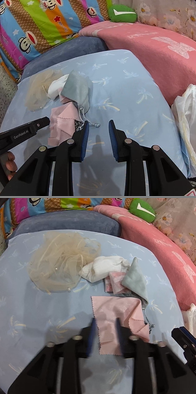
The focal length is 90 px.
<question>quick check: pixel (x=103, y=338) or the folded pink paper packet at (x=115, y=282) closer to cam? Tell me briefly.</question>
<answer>Pixel (x=103, y=338), I think.</answer>
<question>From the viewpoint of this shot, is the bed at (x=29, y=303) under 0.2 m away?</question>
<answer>Yes.</answer>
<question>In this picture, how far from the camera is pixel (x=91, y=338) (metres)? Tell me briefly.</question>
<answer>Roughly 0.082 m.</answer>
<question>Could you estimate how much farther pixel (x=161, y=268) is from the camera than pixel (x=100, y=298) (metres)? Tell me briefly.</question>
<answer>Roughly 0.131 m.</answer>
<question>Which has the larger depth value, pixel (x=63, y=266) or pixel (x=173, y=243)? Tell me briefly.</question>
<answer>Looks like pixel (x=173, y=243).</answer>
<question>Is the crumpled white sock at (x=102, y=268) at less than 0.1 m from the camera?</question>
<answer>No.</answer>
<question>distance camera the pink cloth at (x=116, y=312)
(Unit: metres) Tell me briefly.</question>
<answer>I'd say 0.154 m.</answer>
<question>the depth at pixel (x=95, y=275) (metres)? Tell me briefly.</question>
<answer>Close to 0.162 m.</answer>
